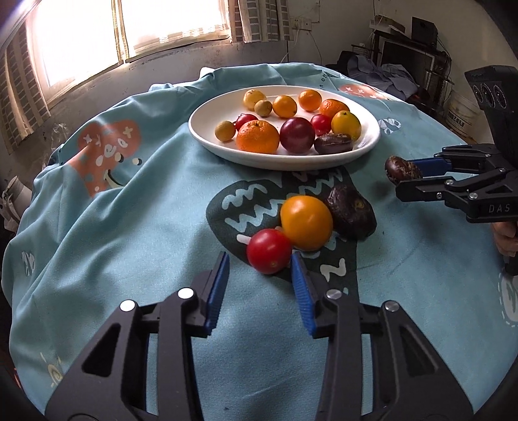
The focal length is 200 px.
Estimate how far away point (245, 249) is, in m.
0.141
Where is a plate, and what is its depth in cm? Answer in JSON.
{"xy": [227, 106], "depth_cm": 29.5}
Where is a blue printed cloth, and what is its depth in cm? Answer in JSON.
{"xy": [94, 243], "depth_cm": 13.0}
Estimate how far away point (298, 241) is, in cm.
13.0
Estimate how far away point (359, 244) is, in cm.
14.3
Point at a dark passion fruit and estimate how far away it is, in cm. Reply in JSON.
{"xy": [398, 168], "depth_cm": 13.5}
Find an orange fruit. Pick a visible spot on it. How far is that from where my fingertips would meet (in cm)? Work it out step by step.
Where the fingertips would meet: pixel (258, 257), depth ≈ 13.1 cm
Orange fruit: pixel (258, 136), depth ≈ 18.4 cm
Forward = object depth − fingertip depth = 18.4 − 13.1 = 5.3 cm
Right of the fingertips ≈ 0.0 cm
Down from the fingertips ≈ -10.1 cm
Distance = √(forward² + right² + down²) = √(5.3² + 0.0² + (-10.1)²) = 11.4 cm
